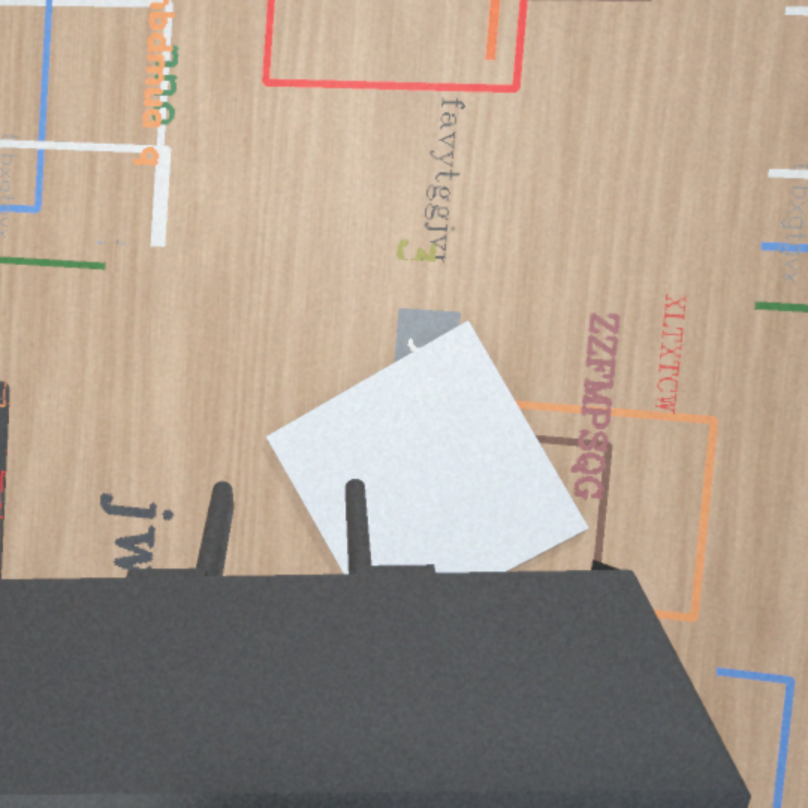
Q: The surface at (774,419) within 10 cm of the fingers' ends?
A: No
Q: Nearer to the end effector: the tile or the surface at (555,112)?
A: The tile
Q: Where does the surface at (29,289) sit, left or right, with respect to the gripper?
A: Left
